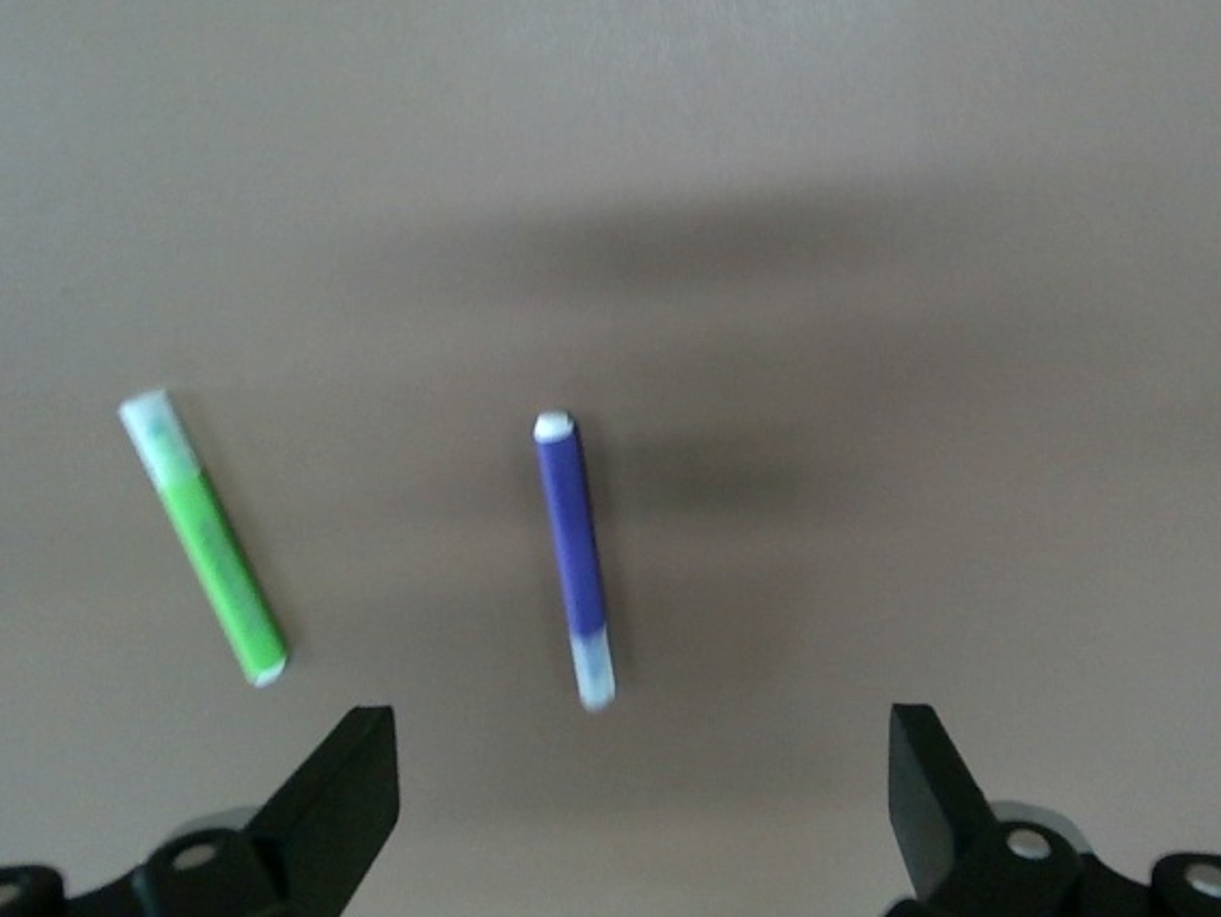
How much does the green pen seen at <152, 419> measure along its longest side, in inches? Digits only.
5.3
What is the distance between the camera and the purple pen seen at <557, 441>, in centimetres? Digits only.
31.9
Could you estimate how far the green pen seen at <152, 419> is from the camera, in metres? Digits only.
0.321
